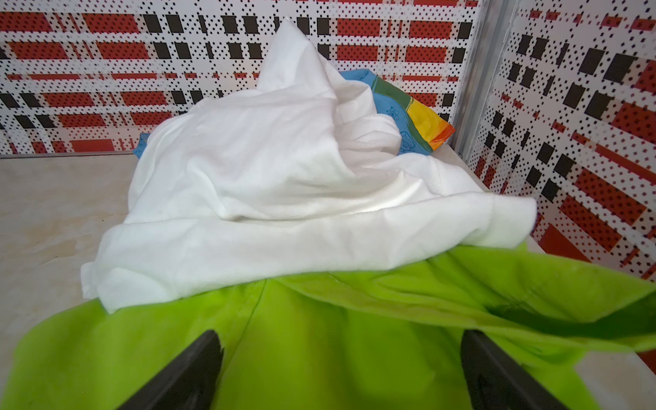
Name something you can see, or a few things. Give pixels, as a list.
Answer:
- lime garment [330, 353]

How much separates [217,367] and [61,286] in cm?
25.6

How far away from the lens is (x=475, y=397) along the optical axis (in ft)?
0.277

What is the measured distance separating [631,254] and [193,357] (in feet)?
1.187

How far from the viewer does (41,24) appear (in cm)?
38.4

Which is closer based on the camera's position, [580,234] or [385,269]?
[385,269]

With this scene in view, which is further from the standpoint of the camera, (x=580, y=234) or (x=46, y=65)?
(x=46, y=65)

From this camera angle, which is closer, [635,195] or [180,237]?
[180,237]

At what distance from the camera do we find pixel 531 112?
33.3cm

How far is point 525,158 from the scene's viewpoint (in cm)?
34.7

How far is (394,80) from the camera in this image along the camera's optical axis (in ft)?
1.446

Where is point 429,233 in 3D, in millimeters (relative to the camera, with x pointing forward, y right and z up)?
(131, 53, -14)

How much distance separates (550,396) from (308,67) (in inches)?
8.38

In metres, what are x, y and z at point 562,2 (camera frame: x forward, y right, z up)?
(0.280, 0.276, 0.223)

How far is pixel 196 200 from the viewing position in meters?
0.149

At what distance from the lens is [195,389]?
0.292ft

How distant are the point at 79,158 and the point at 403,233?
1.736 feet

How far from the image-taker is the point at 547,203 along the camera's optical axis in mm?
316
